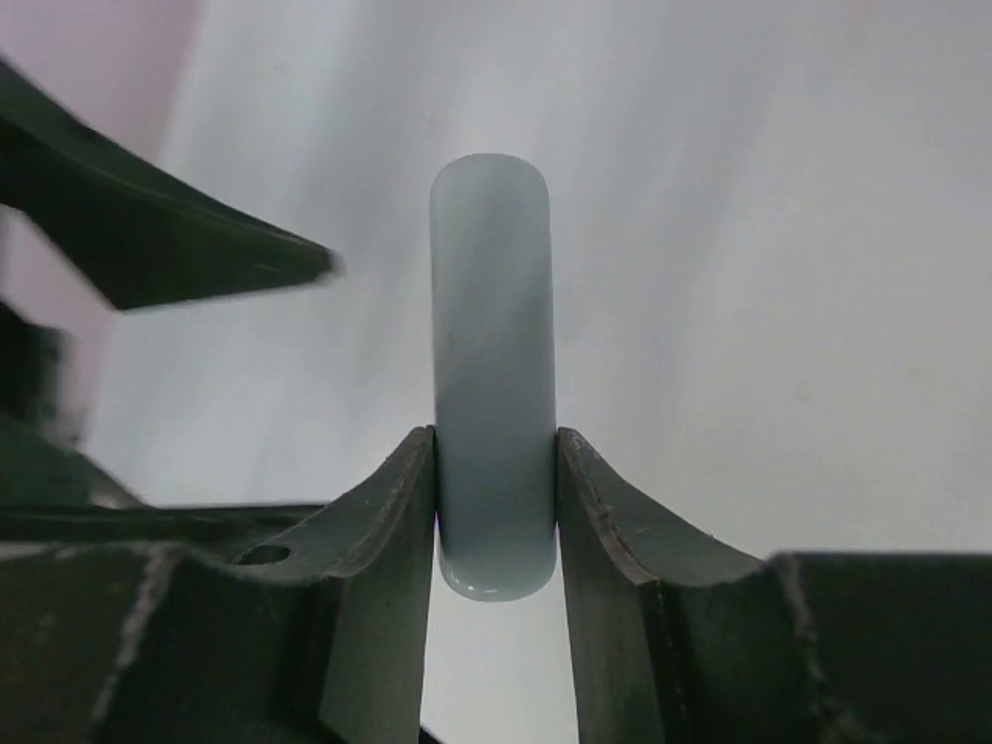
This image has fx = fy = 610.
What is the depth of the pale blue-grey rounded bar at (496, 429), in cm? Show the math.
Actual size ≈ 10.4 cm
Edges: (488, 154), (501, 600)
Apparent size = √((501 - 488)² + (600 - 154)²) = 446 px
Depth = focal length × actual size / apparent size = 610 × 10.4 / 446 = 14.2 cm
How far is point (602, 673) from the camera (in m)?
0.087
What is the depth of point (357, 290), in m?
0.369
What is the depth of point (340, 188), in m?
0.381
